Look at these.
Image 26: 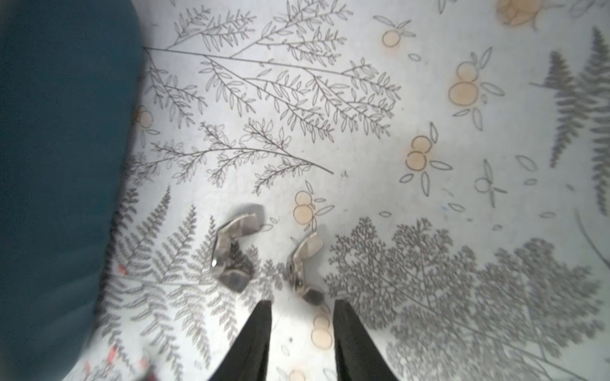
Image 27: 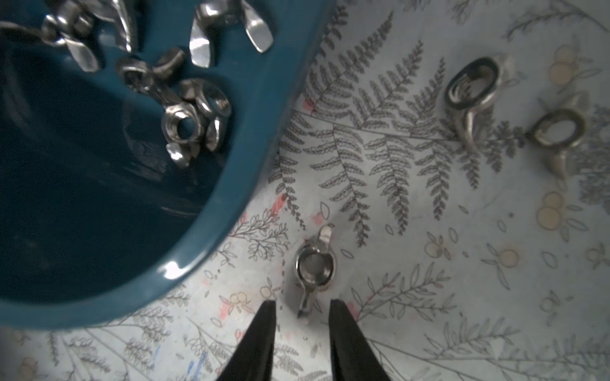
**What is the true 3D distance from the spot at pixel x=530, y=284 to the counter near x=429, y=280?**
Somewhere around 1.8 inches.

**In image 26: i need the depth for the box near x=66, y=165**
It's 3.4 inches away.

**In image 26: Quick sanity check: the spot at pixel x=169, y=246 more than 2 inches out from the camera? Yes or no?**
Yes

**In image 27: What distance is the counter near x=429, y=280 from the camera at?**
That's 4.0 inches.

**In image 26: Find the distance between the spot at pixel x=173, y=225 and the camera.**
4.7 inches or so.

